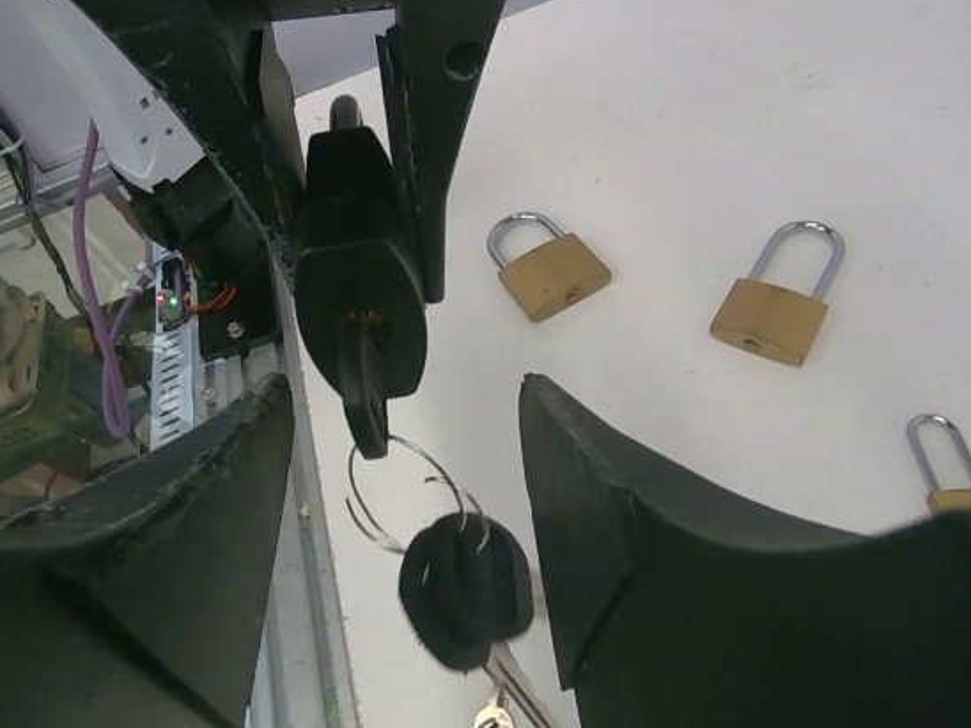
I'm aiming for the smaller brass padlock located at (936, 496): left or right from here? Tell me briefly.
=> Relative to my fingers, the smaller brass padlock located at (936, 496) is on my right.
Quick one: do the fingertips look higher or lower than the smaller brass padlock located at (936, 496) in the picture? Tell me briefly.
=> In the picture, the fingertips appear higher than the smaller brass padlock located at (936, 496).
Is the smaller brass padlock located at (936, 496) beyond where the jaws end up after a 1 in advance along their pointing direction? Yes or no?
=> yes
